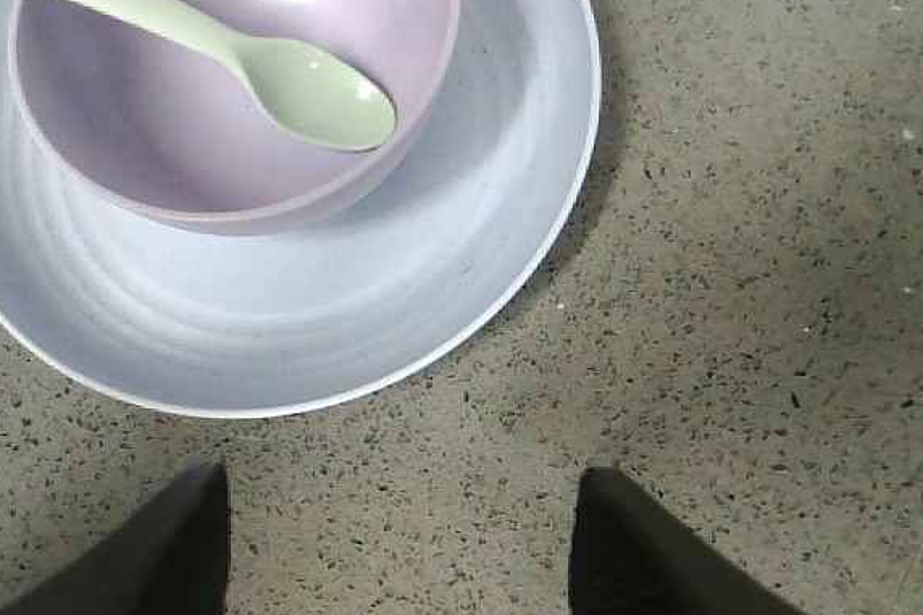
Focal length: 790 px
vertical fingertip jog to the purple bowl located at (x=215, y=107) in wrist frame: 4.0 cm up
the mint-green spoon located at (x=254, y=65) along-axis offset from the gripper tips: 17.0 cm
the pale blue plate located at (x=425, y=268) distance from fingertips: 14.9 cm
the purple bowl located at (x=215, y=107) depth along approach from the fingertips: 19.4 cm
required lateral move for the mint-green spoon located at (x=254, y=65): left
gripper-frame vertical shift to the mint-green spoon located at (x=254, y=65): 5.6 cm up
